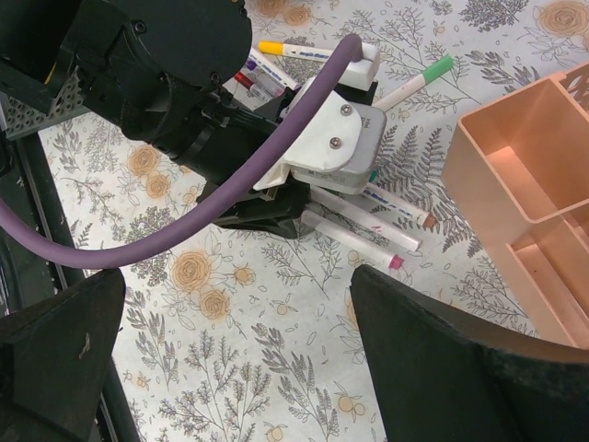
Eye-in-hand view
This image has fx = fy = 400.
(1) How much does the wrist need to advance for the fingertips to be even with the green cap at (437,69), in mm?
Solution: 269 millimeters
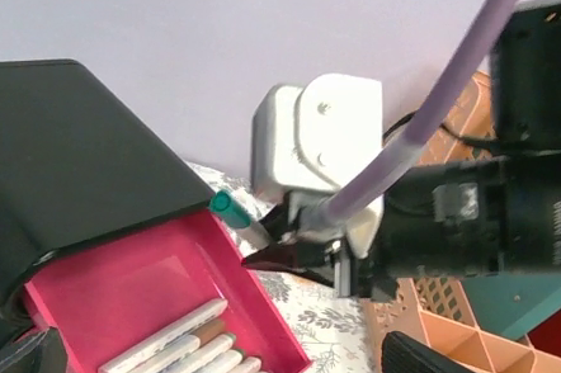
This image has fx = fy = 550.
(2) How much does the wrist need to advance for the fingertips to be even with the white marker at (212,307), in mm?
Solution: 162 millimeters
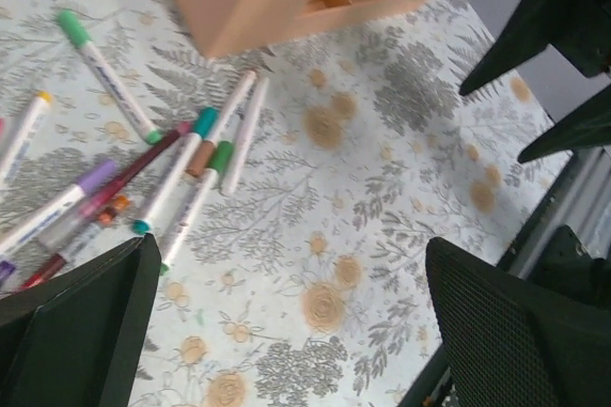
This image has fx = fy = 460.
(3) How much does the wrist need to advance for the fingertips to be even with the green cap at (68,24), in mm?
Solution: 242 millimeters
